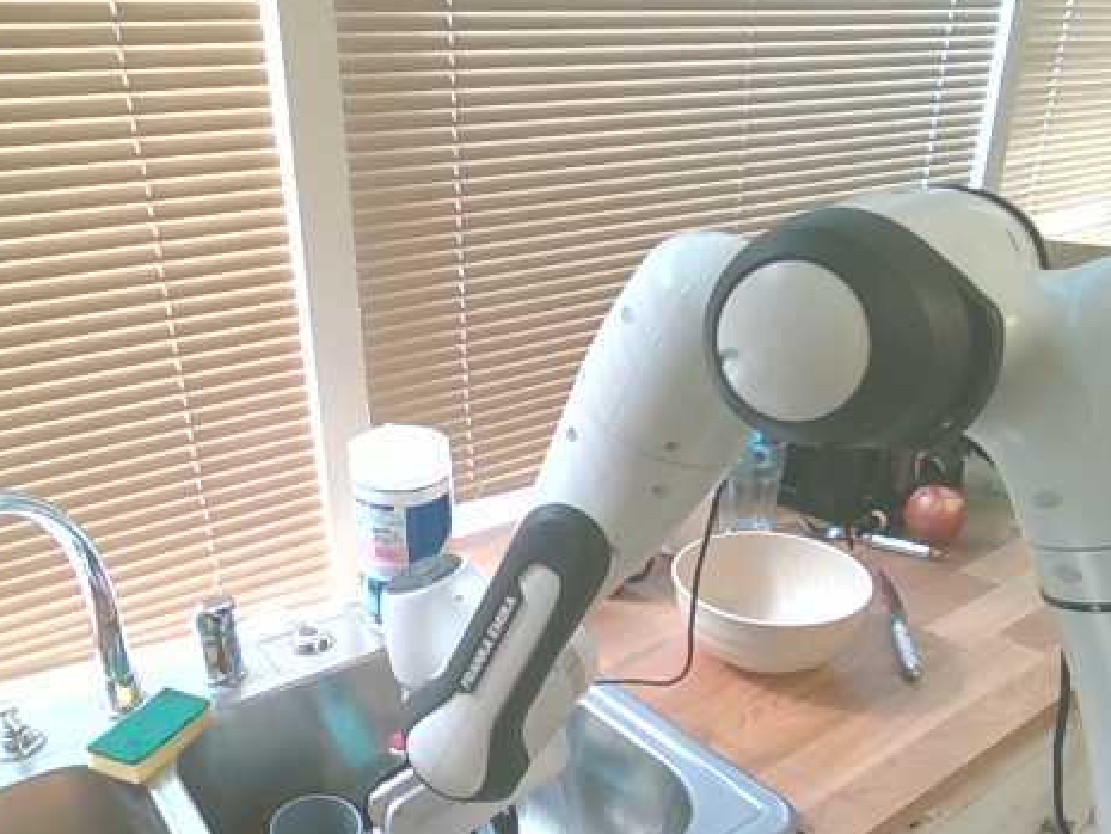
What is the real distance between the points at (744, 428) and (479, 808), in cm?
45.5
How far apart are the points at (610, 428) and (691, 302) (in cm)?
9.0
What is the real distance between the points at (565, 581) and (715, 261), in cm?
20.2
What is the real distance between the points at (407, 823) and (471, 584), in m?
0.22
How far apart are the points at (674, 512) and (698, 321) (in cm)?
12.4
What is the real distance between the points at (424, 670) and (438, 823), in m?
0.15
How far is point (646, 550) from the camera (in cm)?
58.9
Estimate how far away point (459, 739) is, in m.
0.65
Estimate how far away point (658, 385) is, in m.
0.53
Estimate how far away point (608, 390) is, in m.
0.55
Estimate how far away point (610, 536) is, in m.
0.57
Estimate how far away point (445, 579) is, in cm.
75.3
